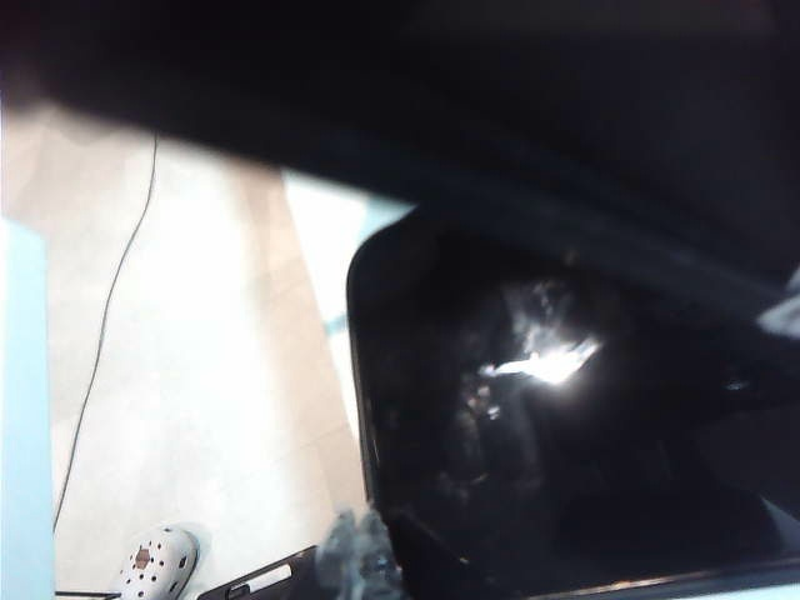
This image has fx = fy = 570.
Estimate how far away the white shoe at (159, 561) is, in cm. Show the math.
Physical size ≈ 11.1 cm
Edge pixels: (126, 561), (196, 561)
Size in pixels = 196 − 126 = 70 px
Depth = focal length × physical size / size in pixels = 570 × 11.1 / 70 = 90.4 cm
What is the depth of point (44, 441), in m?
0.202
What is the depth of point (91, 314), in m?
1.290
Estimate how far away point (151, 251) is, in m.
1.278
